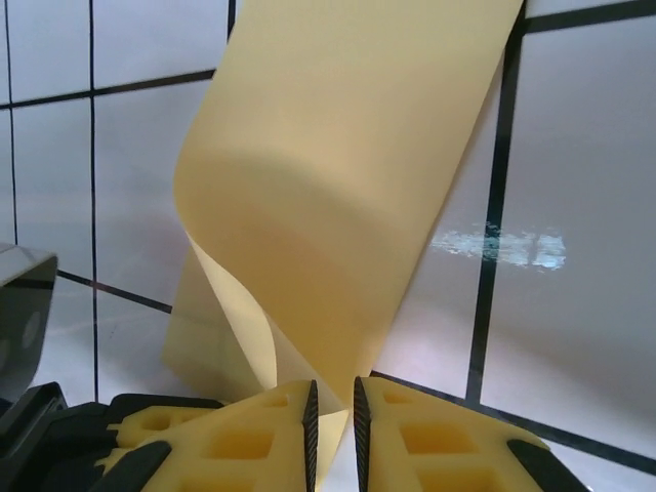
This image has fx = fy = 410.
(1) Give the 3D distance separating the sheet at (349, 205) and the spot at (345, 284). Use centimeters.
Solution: 2.5 cm
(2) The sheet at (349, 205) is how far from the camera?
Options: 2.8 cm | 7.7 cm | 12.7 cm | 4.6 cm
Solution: 12.7 cm
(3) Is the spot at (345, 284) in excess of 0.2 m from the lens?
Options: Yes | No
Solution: No
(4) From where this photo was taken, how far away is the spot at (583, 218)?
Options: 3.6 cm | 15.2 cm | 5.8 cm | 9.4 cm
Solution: 9.4 cm
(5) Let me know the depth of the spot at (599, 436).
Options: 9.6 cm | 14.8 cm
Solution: 9.6 cm
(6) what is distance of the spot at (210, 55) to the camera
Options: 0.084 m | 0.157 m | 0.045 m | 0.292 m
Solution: 0.157 m
